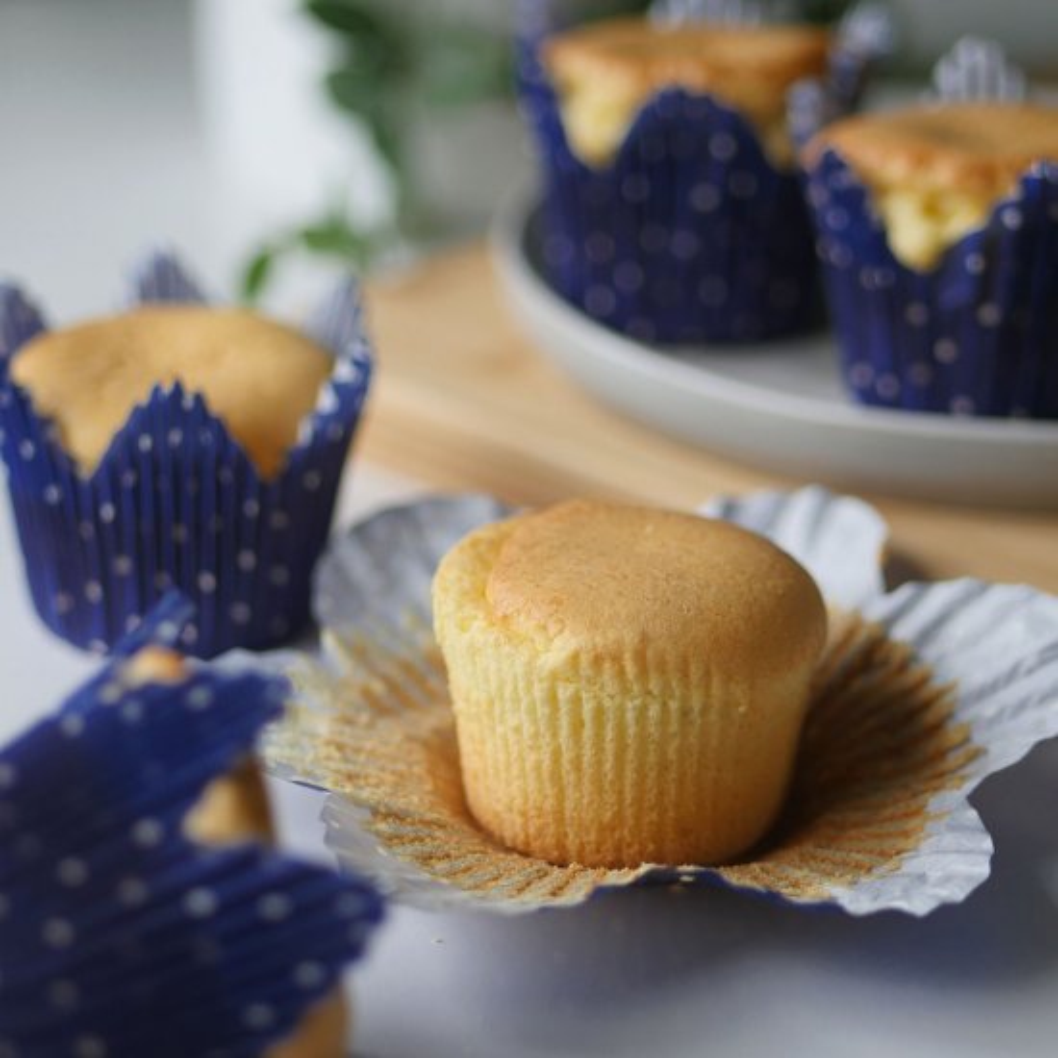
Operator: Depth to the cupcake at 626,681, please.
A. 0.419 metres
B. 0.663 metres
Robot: A. 0.419 metres
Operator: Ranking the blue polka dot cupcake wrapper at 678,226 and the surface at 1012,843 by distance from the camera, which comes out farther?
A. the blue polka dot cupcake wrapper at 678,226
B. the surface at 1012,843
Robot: A. the blue polka dot cupcake wrapper at 678,226
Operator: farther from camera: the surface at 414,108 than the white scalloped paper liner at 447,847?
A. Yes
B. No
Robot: A. Yes
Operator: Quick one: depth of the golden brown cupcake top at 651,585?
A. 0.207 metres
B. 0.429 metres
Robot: B. 0.429 metres
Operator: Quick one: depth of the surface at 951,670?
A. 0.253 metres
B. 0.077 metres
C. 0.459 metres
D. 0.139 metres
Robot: C. 0.459 metres
